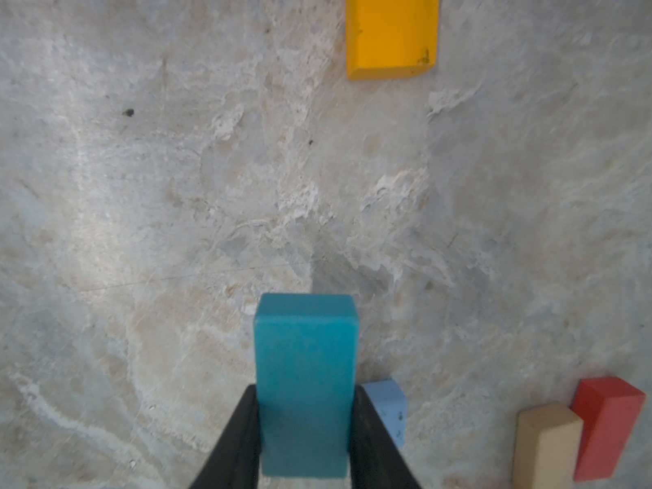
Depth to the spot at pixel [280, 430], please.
Close to 8.5 cm.

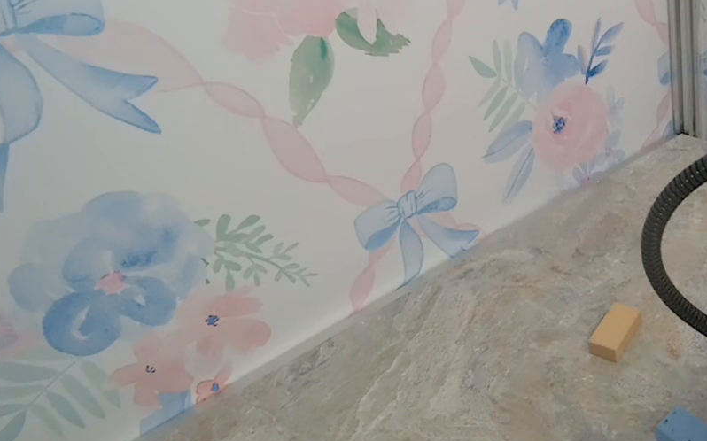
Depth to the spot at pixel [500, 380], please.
Close to 55.2 cm.

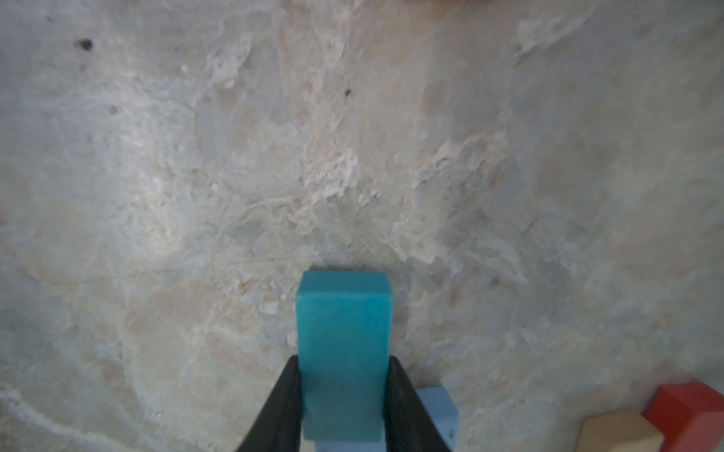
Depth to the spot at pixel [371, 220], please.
Close to 8.8 cm.

